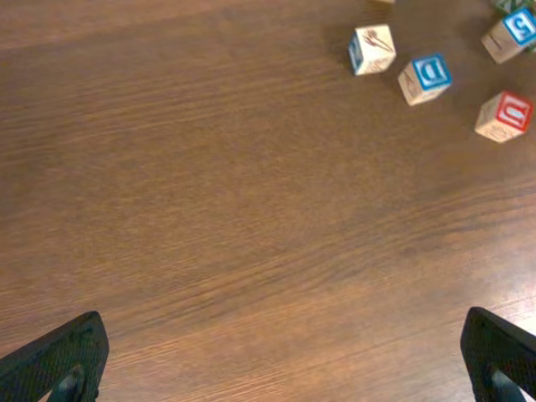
Which side should I shove the red-lettered block at pixel <505, 112> from, right or left, so it slides out of the frame across the closer side edge? left
A point one quarter of the way from the red-lettered block at pixel <505, 112> toward the pale cube at pixel <371, 48> lies on which side of the red-lettered block at pixel <505, 112>, left or right? left
When a scanner sweeps this picture from top to bottom, does it reach the red-lettered block at pixel <505, 112> later than the pale cube at pixel <371, 48>? yes
On a round trip from its current spot to the pale cube at pixel <371, 48> and back, does the gripper's return leg head left in the camera view? yes
